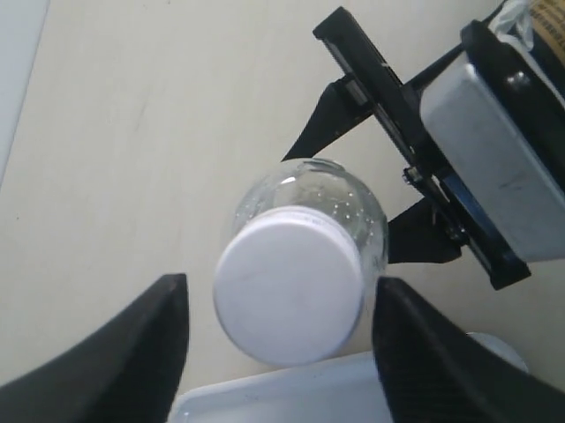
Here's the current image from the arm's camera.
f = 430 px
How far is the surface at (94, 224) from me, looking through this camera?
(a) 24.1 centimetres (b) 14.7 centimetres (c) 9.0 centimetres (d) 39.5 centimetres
(d)

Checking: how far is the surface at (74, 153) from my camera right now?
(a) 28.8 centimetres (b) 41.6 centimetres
(b)

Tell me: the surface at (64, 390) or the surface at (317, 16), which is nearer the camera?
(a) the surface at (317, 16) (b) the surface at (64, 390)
(b)

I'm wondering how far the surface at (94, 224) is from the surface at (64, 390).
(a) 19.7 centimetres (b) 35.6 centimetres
(b)

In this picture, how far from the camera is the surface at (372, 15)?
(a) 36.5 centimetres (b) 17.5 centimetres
(a)

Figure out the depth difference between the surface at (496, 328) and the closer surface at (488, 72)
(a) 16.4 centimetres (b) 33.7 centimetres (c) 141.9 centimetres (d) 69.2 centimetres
(a)

